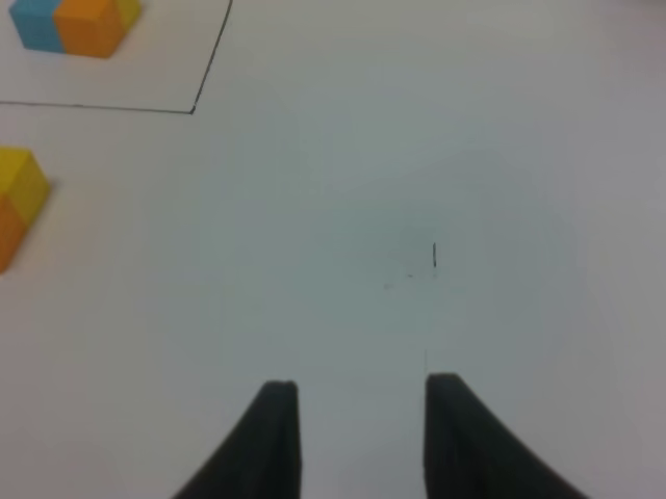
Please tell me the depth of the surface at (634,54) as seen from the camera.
approx. 601 mm
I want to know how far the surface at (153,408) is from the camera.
approx. 375 mm
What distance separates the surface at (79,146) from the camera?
approx. 504 mm
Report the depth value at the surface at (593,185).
approx. 497 mm
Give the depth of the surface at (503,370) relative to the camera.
approx. 399 mm
